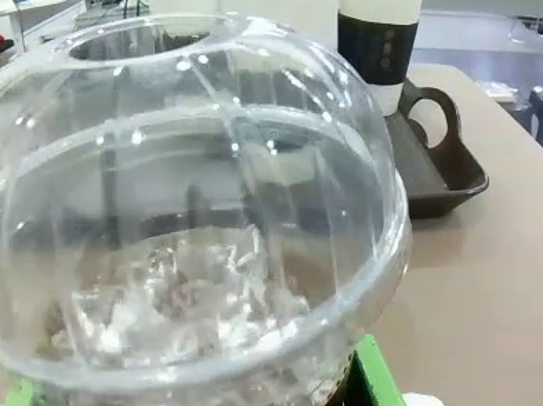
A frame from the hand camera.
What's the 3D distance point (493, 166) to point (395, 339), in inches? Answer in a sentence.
Point (493, 166) and point (395, 339) sit about 8.4 in from each other.

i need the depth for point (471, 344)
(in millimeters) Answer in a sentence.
From the lens, point (471, 344) is about 237 mm away.

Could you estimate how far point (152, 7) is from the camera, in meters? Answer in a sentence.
Point (152, 7) has a depth from the camera of 0.413 m.

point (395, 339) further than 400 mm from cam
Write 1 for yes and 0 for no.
0

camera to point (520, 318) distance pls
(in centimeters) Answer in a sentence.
The range from the camera to point (520, 318) is 24.8 cm.

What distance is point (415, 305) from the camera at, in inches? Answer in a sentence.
Point (415, 305) appears at a camera distance of 10.4 in.

